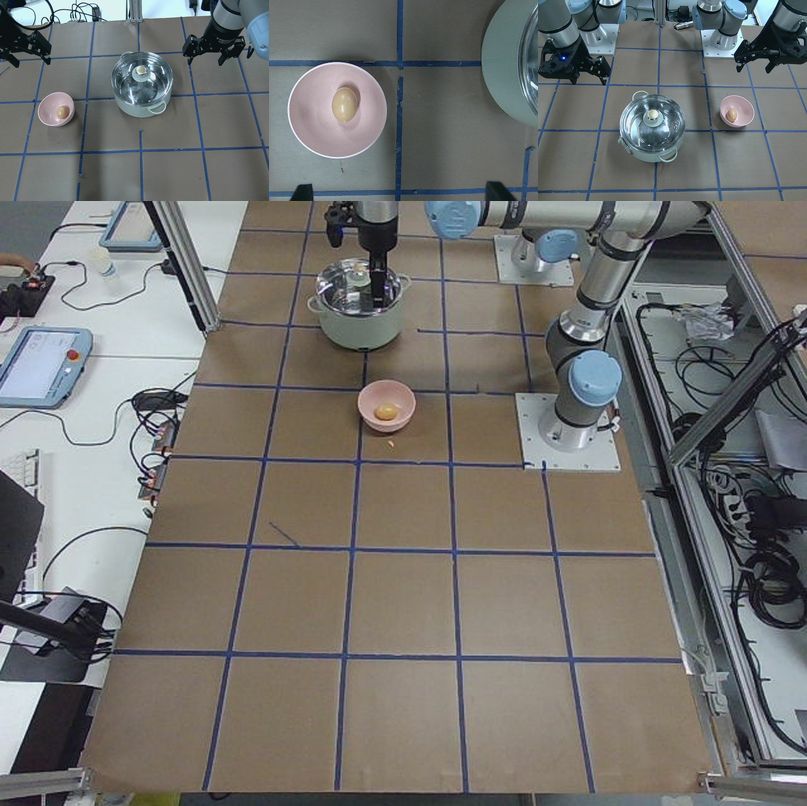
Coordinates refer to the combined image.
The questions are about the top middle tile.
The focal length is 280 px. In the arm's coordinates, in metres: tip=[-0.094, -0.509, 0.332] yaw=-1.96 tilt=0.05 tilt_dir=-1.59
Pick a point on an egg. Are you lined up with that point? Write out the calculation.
Egg: pixel (344, 105)
Spot straight below the gripper: (375, 107)
Gap right in the image ≈ -0.051 m
Gap up in the image ≈ 0.006 m
Image right, in the arm's axes = (cos(yaw), sin(yaw)) = (cos(-1.96), sin(-1.96)) = (-0.379, -0.925)
Image up, in the arm's axes = (-sin(yaw), cos(yaw)) = (0.925, -0.379)
Move = gap right × image right + gap up × image up = -0.051 × (-0.379, -0.925) + 0.006 × (0.925, -0.379) = (0.025, 0.045) m
Target = tip + move = (-0.094, -0.509) + (0.025, 0.045) = (-0.069, -0.464) m
Distance to move = √(0.025² + 0.045²) = 0.051 m
Lined up (within 0.02 m)? 0.051 ≥ 0.02, so no
